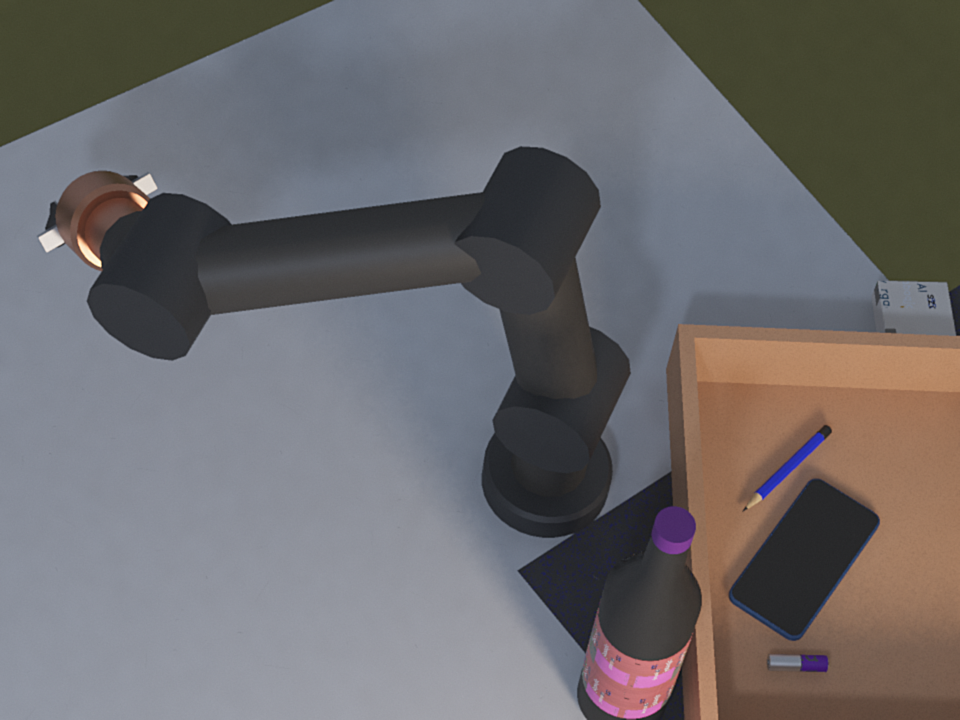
Taking the bottle located at x=642, y=626 as the closer one, how much farther is the phone located at x=804, y=559? (Unit: centimeters) Answer in a sentence. Answer: The phone located at x=804, y=559 is more remote from the camera than the bottle located at x=642, y=626 by 25 centimeters.
what is distance of the point at x=624, y=470 to the camera
(Unit: centimeters) Answer in a sentence. Answer: The distance from the camera to the point at x=624, y=470 is 192 centimeters.
The battery located at x=797, y=663 — depth? (Unit: centimeters) Answer in a sentence. Answer: Looking through the camera, the battery located at x=797, y=663 is about 181 centimeters away.
Is the point at x=508, y=10 or is the point at x=926, y=549 the farther one from the camera? Answer in a sentence. Answer: Between the point at x=508, y=10 and the point at x=926, y=549, the greater distance from the camera belongs to the point at x=508, y=10.
What's the distance from my viewpoint to the point at x=401, y=364? (Unit: centimeters) Answer in a sentence. Answer: The camera depth at the point at x=401, y=364 is 197 centimeters.
How far is the pencil located at x=789, y=466 from where the picture was taken? (Unit: centimeters) Answer in a sentence. Answer: The camera sees the pencil located at x=789, y=466 at a depth of 192 centimeters.
If I drew a straight line from the battery located at x=797, y=663 to the point at x=624, y=470, how long would it be? (Unit: centimeters) Answer in a sentence. Answer: The Euclidean distance from the battery located at x=797, y=663 to the point at x=624, y=470 measures 24 centimeters.
